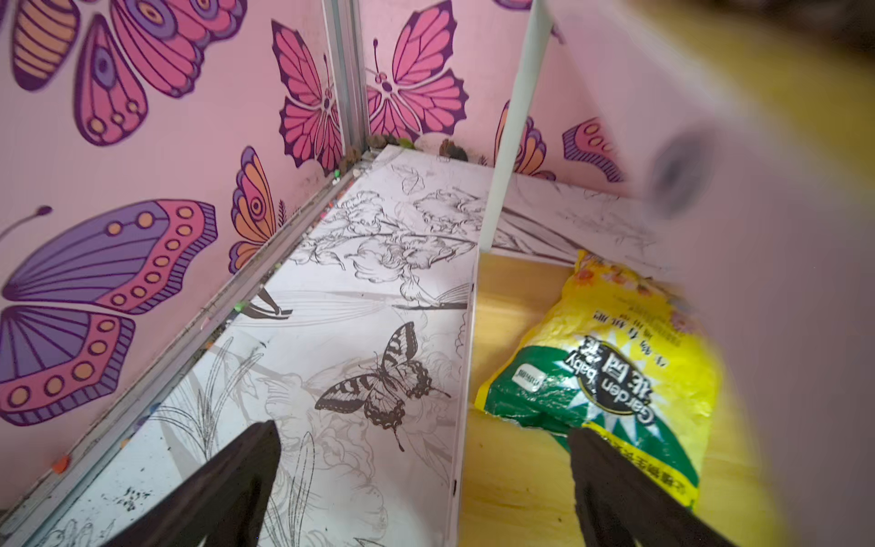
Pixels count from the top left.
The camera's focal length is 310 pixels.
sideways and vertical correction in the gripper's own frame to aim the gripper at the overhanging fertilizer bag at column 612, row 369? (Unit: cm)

right 10.0, then down 2.9

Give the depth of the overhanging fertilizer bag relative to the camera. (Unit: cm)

16.2

